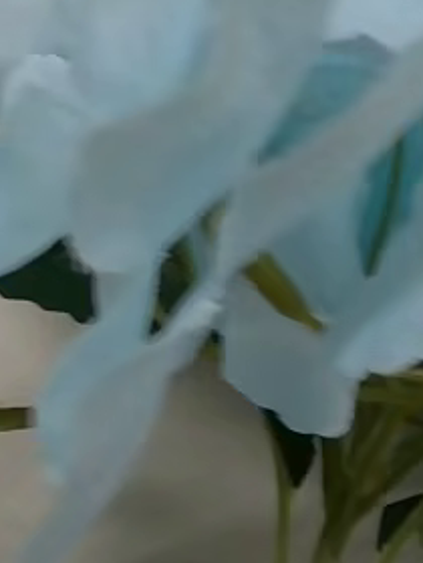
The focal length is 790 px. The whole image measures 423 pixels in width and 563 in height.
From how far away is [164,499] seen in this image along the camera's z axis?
189 millimetres

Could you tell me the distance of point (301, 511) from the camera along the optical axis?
0.612 ft

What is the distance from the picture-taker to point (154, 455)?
19.1 cm

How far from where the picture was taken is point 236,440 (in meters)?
0.19

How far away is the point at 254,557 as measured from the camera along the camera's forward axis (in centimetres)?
18.6

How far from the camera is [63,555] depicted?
0.615 ft

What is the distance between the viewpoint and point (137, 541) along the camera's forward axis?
188mm

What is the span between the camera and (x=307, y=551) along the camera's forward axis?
7.29 inches

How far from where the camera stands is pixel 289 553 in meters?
0.18
